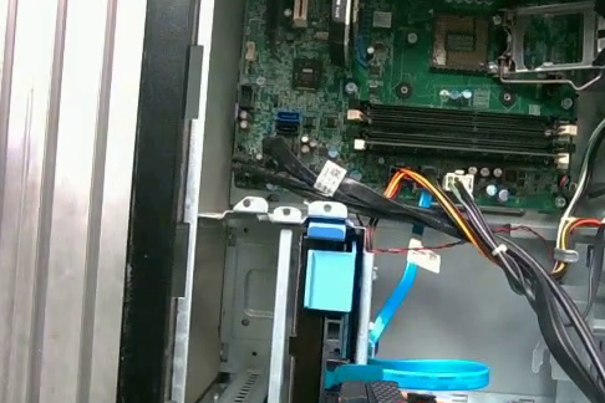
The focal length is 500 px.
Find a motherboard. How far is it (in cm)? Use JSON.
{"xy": [422, 40], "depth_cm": 36.0}
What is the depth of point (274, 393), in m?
0.222
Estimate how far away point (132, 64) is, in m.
0.383
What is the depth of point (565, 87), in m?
0.355
